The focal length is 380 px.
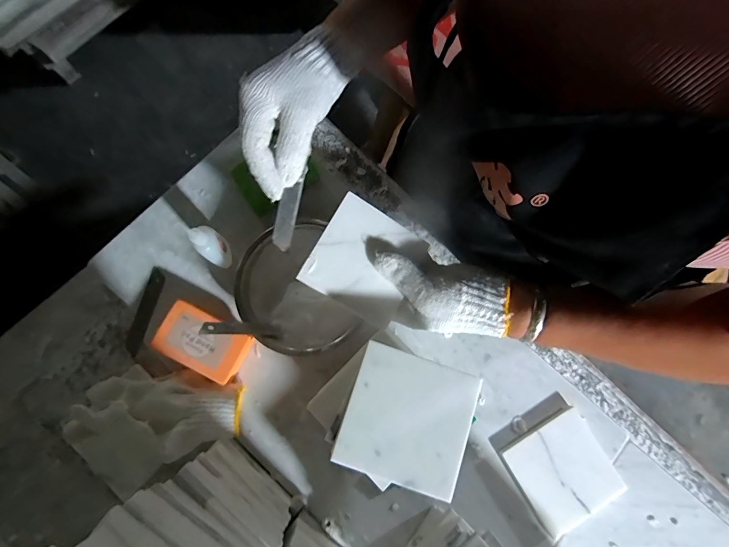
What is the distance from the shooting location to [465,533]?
0.36 meters

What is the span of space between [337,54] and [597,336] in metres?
0.32

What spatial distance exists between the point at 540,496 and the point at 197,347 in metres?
0.41

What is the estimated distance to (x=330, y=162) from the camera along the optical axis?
498mm

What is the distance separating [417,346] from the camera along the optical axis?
0.45 m

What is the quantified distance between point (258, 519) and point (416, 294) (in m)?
0.24

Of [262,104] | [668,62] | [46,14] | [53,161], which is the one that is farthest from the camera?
[53,161]

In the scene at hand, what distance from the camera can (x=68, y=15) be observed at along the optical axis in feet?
4.17

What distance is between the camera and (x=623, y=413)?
1.498 feet

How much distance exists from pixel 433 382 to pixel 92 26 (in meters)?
1.74

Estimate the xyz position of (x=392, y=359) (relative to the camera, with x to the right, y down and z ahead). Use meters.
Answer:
(0.024, 0.073, 0.321)

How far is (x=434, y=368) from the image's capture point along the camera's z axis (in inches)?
12.72

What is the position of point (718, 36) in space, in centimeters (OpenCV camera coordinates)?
(14.4, -9.6, 15.3)

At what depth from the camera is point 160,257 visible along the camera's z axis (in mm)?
458

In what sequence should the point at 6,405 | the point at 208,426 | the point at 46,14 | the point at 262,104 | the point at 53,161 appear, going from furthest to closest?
1. the point at 53,161
2. the point at 46,14
3. the point at 6,405
4. the point at 208,426
5. the point at 262,104

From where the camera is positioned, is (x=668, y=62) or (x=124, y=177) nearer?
(x=668, y=62)

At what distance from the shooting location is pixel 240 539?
276 millimetres

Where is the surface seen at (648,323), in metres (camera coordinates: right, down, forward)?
(0.229, 0.040, 0.305)

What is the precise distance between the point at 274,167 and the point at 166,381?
0.26 m

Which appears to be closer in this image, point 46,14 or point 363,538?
point 363,538

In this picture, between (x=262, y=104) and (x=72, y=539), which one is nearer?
(x=262, y=104)

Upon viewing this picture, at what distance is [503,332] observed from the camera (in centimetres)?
34.5

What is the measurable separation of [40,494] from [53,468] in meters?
0.03
